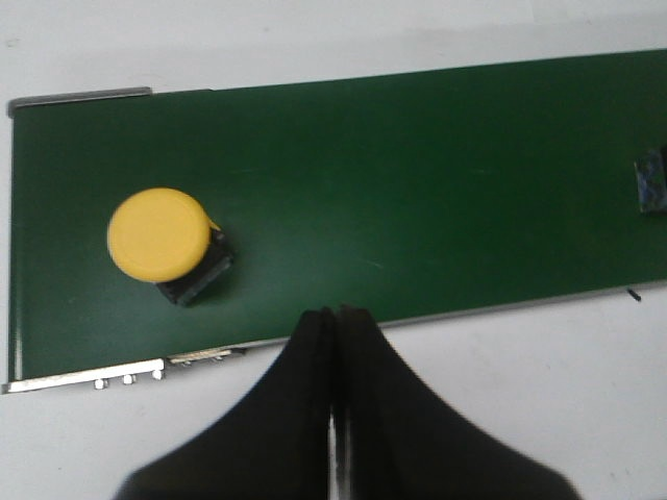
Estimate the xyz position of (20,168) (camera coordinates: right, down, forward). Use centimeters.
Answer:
(-16.9, -3.2, 27.8)

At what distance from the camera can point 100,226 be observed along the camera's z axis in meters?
0.273

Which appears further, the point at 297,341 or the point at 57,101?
the point at 57,101

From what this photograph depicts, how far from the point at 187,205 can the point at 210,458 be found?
0.178m

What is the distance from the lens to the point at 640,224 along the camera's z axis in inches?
11.77

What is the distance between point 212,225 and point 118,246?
1.61 inches

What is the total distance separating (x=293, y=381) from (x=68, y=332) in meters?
0.217

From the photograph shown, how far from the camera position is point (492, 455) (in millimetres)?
64

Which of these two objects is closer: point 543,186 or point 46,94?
point 543,186

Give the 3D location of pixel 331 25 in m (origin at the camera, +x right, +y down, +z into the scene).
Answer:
(-0.002, -0.154, 0.393)

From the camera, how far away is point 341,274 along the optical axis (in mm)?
278

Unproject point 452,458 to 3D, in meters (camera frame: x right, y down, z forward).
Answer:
(0.015, 0.029, 0.063)

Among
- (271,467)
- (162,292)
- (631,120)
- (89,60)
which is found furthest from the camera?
(89,60)

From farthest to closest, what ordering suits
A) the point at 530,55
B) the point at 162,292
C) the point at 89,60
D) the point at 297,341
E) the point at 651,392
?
the point at 530,55, the point at 89,60, the point at 651,392, the point at 162,292, the point at 297,341

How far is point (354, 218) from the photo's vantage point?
0.940 ft

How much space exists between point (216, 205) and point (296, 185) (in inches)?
1.80

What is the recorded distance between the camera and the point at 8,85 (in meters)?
0.359

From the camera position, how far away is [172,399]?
12.58 inches

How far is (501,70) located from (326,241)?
154 millimetres

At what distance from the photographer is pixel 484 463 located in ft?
0.204

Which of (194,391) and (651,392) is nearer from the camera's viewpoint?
(194,391)

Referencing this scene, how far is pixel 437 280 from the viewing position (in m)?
0.281

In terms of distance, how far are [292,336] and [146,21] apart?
35.2 centimetres
